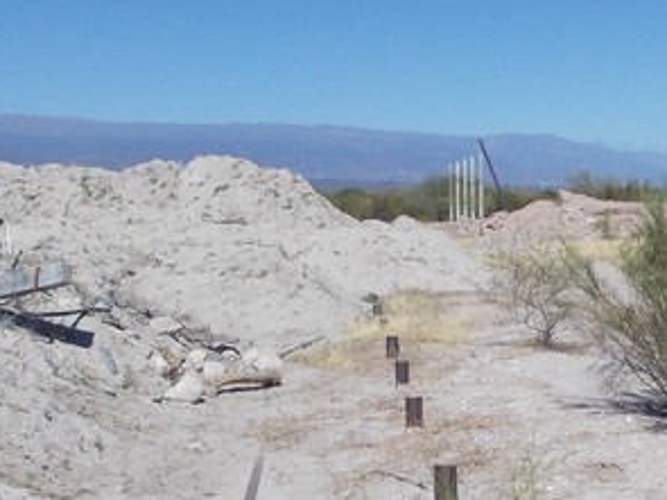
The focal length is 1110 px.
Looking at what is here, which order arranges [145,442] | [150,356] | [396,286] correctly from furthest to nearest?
[396,286]
[150,356]
[145,442]

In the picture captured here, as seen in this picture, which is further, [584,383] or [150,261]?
[150,261]

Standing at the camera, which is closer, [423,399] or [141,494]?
[141,494]

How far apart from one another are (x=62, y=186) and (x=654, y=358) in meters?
15.2

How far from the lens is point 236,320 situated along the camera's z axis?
1438cm

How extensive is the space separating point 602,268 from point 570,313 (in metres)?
5.29

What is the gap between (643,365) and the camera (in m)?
8.66

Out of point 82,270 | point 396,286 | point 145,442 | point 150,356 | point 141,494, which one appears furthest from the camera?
point 396,286

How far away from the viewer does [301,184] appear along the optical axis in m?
24.4

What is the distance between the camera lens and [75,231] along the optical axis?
17.4 meters

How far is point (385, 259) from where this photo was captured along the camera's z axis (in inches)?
742

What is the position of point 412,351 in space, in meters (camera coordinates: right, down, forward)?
(0.89, 1.14, 12.28)

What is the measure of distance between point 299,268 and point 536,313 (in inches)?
186

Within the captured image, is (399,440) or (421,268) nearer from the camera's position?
(399,440)

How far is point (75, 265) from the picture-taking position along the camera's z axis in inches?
586

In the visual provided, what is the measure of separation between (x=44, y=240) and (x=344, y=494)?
33.2 feet

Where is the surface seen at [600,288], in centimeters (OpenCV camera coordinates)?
(218, 32, 901)

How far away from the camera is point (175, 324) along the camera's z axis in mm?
13932

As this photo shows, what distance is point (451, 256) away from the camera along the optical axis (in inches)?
778

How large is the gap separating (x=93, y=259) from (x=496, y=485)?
32.2 ft

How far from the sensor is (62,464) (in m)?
7.83

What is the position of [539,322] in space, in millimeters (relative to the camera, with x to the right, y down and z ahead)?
(2423, 856, 12936)

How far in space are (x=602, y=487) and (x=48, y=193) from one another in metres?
15.9
